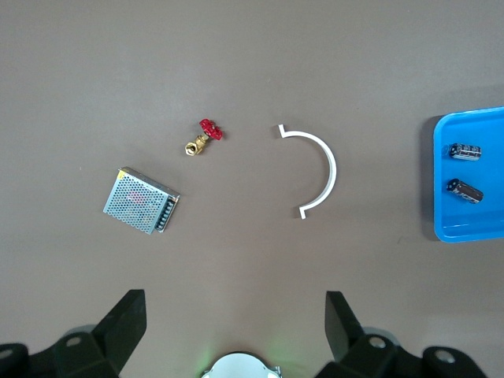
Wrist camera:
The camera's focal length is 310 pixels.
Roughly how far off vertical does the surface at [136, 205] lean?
87°

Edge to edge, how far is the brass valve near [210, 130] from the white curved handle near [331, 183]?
4 in

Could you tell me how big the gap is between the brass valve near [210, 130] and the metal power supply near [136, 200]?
3 in

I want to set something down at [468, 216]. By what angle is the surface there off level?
2°

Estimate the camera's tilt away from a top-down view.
12°

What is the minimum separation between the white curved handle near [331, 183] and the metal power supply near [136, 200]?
9 in

